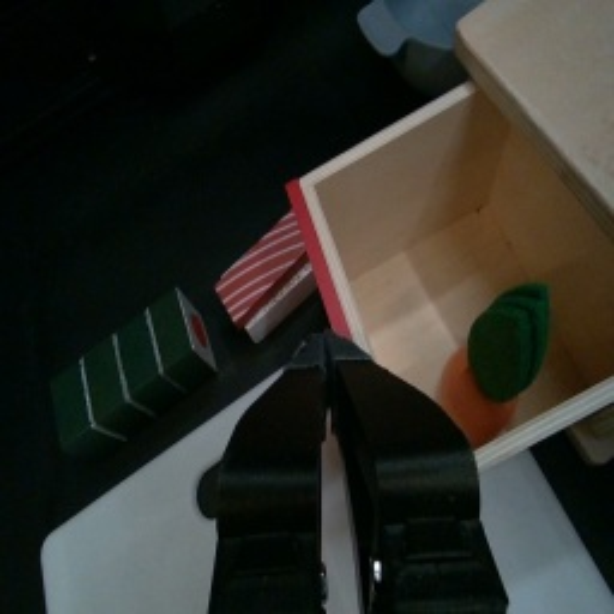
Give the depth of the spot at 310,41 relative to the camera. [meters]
About 0.345m

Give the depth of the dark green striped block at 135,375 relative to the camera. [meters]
About 0.222m

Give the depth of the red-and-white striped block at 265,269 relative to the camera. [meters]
About 0.233m

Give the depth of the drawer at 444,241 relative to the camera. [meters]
About 0.240m

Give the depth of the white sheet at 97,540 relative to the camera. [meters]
About 0.228m

